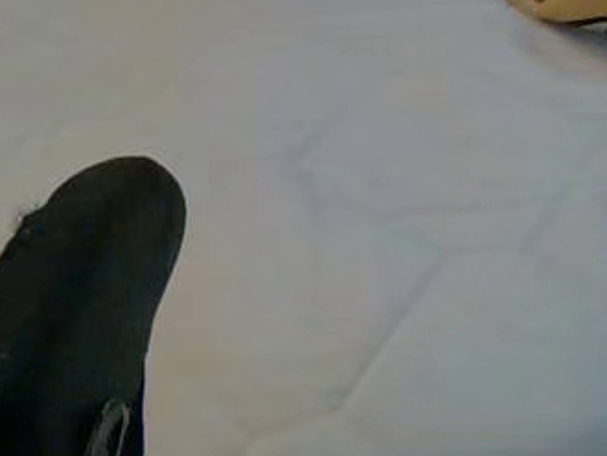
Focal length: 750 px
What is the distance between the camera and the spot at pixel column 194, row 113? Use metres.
around 0.413 m
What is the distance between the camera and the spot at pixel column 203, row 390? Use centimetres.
around 31.5 cm
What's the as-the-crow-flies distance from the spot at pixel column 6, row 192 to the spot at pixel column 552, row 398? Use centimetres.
around 28.3 cm
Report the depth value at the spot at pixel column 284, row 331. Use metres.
around 0.324 m
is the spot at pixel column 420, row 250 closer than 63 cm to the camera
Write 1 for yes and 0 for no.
1
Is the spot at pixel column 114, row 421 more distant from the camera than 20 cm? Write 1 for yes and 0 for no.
0
